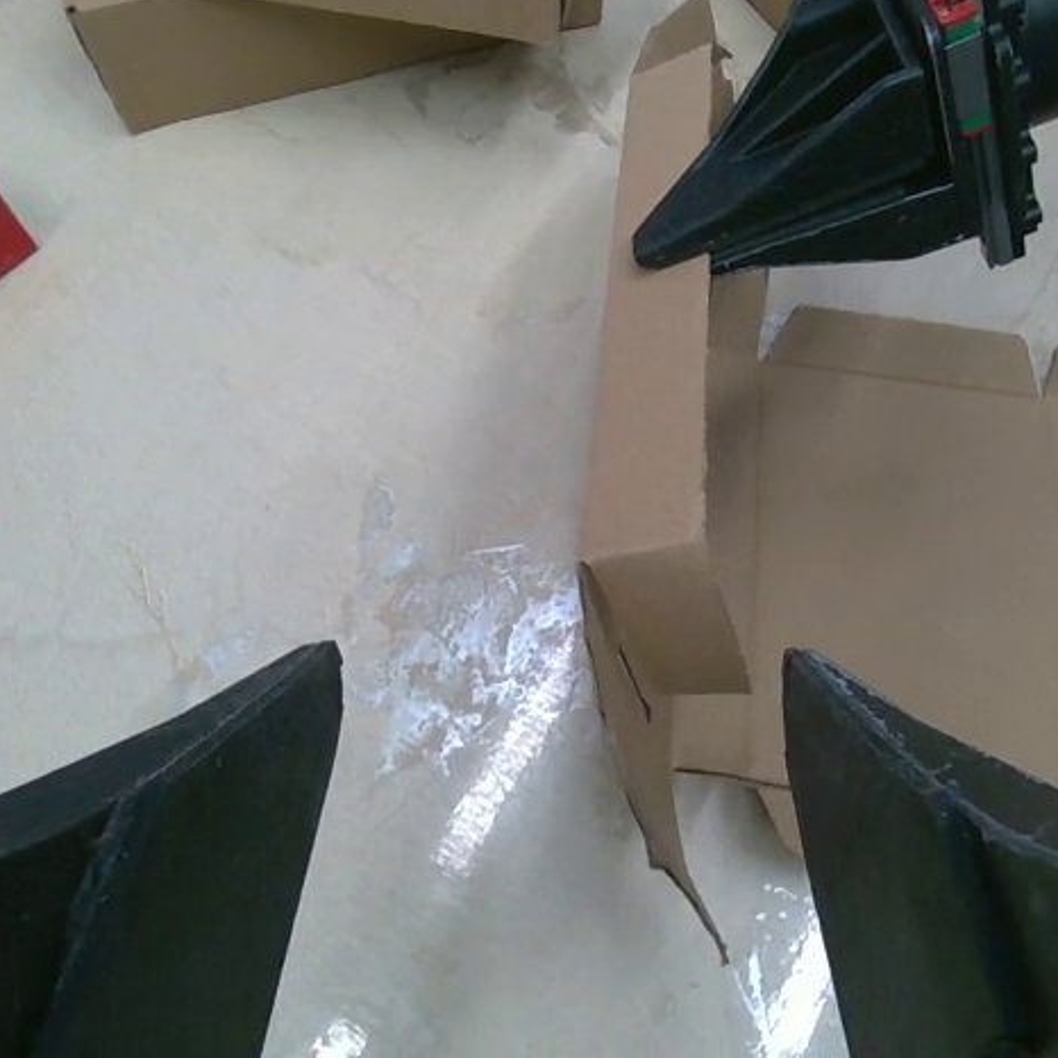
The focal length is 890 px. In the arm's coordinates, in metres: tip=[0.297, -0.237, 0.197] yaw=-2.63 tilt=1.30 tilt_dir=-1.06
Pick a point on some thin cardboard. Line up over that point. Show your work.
Thin cardboard: at (509, 3)
Going straight down, the gripper lands at: (568, 818)
Error right in the image ≈ -0.031 m
Error up in the image ≈ 0.323 m
Image right, in the arm's axes = (cos(yaw), sin(yaw)) = (cos(-2.63), sin(-2.63)) = (-0.872, -0.490)
Image up, in the arm's axes = (-sin(yaw), cos(yaw)) = (0.490, -0.872)
Move = error right · image right + error up · image up = -0.031 · (-0.872, -0.490) + 0.323 · (0.490, -0.872) = (0.185, -0.266) m
New position = tip + move = (0.297, -0.237) + (0.185, -0.266) = (0.482, -0.503) m
Distance to move = √(0.185² + (-0.266)²) = 0.324 m
Lined up to begin with (within 0.02 m)? 0.324 ≥ 0.02, so no
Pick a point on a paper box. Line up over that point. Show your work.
Paper box: at (175, 57)
Going straight down, the gripper lands at: (568, 818)
Error right in the image ≈ -0.193 m
Error up in the image ≈ 0.338 m
Image right, in the arm's axes = (cos(yaw), sin(yaw)) = (cos(-2.63), sin(-2.63)) = (-0.872, -0.490)
Image up, in the arm's axes = (-sin(yaw), cos(yaw)) = (0.490, -0.872)
Move = error right · image right + error up · image up = -0.193 · (-0.872, -0.490) + 0.338 · (0.490, -0.872) = (0.334, -0.200) m
New position = tip + move = (0.297, -0.237) + (0.334, -0.200) = (0.631, -0.437) m
Distance to move = √(0.334² + (-0.200)²) = 0.389 m
Lined up to begin with (within 0.02 m)? 0.389 ≥ 0.02, so no
